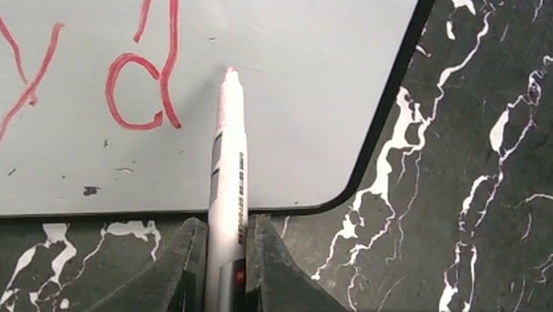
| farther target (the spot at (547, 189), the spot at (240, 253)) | the spot at (547, 189) |
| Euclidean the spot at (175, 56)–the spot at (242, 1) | 1.2 inches |
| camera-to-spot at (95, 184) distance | 9.4 inches |
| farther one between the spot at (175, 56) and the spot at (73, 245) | the spot at (73, 245) |
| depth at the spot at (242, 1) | 7.6 inches |
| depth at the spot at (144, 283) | 4.0 inches |
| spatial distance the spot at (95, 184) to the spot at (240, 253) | 5.0 inches |
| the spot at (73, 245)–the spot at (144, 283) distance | 6.9 inches |
